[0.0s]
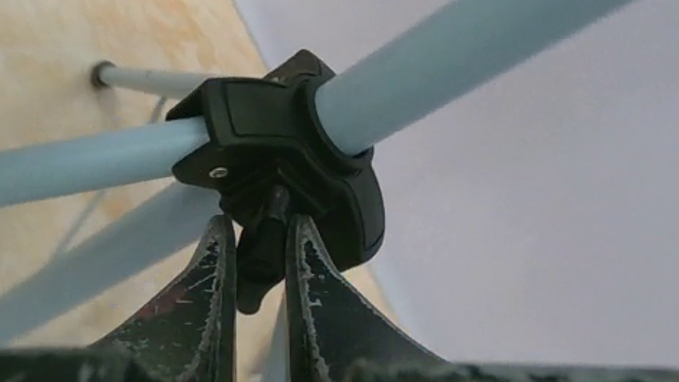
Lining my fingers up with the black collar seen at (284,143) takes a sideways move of 0.004 m right.
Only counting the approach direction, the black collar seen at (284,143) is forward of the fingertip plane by 0.011 m.
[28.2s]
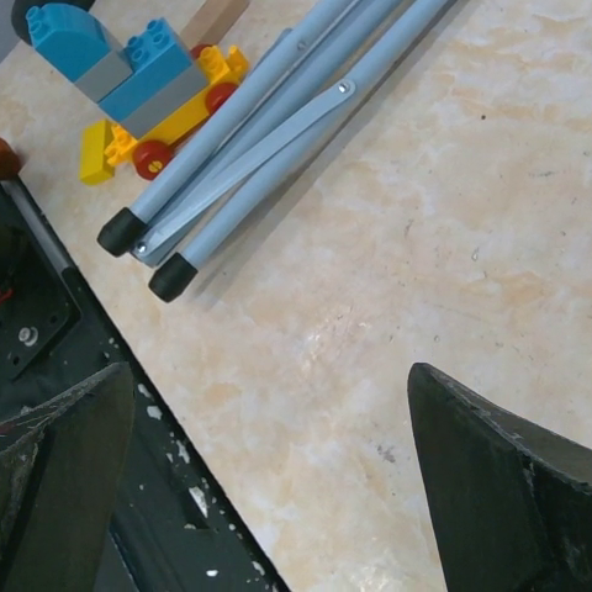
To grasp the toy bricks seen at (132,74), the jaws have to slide left.
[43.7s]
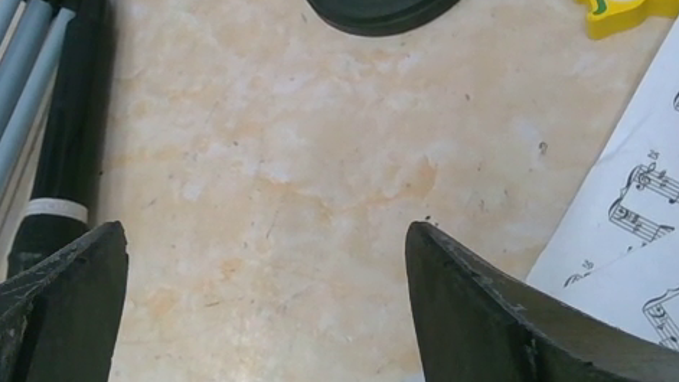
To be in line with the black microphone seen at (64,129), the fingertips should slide 0.132 m left.
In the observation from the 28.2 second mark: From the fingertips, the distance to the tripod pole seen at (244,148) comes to 0.190 m.
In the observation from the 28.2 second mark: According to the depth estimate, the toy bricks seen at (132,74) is 0.327 m from the camera.
